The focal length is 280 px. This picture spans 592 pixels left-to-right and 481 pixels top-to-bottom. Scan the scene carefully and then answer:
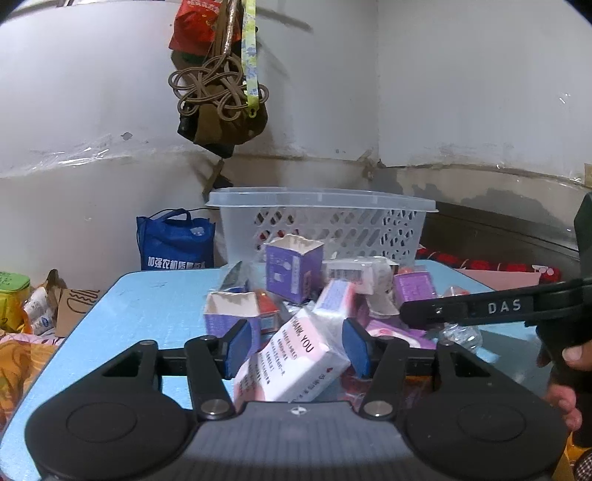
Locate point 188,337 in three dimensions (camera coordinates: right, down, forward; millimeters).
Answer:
(-102, 72, 244)

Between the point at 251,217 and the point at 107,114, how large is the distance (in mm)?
841

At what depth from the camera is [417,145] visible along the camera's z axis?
1.159m

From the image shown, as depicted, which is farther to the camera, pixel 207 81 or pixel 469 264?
pixel 469 264

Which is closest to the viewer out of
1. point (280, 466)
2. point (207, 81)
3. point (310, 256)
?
point (280, 466)

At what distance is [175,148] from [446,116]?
1149 millimetres

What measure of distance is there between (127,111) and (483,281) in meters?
1.306

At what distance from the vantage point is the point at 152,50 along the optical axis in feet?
2.199

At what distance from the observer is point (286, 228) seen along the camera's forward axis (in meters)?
0.287

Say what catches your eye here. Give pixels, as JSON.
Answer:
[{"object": "tissue pack", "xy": [296, 359]}]

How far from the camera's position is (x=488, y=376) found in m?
0.066

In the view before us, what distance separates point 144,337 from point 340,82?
136.0cm

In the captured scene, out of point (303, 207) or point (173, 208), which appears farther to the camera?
point (173, 208)

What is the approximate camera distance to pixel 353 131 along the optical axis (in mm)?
1240

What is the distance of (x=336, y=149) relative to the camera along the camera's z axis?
121.4 cm

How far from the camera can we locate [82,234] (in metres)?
0.729

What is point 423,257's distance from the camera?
1004 millimetres

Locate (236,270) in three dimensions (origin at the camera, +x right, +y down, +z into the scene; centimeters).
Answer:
(-5.6, 0.7, 26.2)
